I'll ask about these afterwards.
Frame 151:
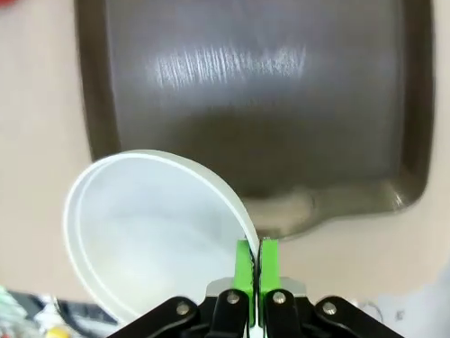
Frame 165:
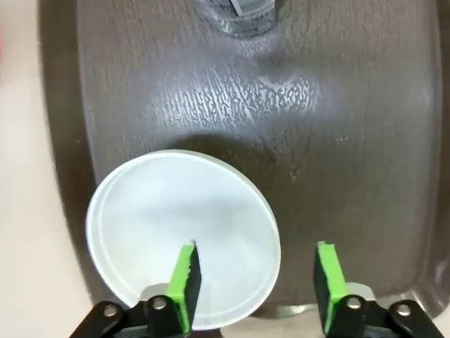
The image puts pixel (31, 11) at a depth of 20.4 cm.
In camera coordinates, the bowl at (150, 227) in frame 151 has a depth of 16.9 cm.
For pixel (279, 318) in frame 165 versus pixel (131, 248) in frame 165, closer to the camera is pixel (131, 248) in frame 165.
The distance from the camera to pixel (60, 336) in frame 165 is 29.0 cm.
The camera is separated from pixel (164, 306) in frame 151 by 9.7 cm.
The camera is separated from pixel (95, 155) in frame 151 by 26.0 cm.
